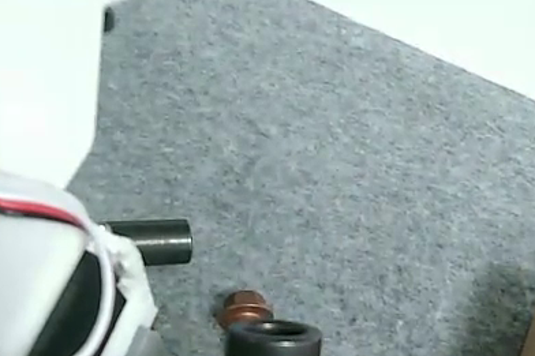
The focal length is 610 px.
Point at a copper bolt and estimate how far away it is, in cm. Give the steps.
Pixel: (244, 304)
Endpoints: (217, 313), (266, 302)
Apparent span = √((266 - 217)² + (313 - 302)²) = 50 px
True span ≈ 1.9 cm
Distance = focal length · true span / apparent span = 610 · 1.9 / 50 = 23.2 cm
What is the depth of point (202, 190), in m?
0.279
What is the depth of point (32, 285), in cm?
11.7
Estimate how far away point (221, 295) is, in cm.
24.4
